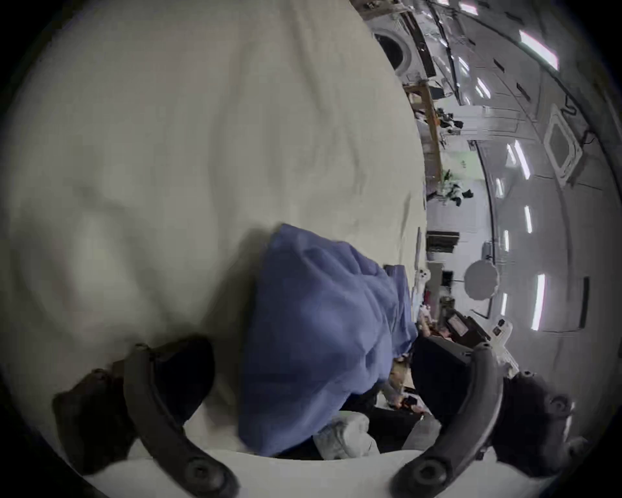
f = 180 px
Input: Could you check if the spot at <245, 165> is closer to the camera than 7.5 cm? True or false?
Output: false
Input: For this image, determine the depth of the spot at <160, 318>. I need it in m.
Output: 0.080 m
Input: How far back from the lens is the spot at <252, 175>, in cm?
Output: 12.0 cm
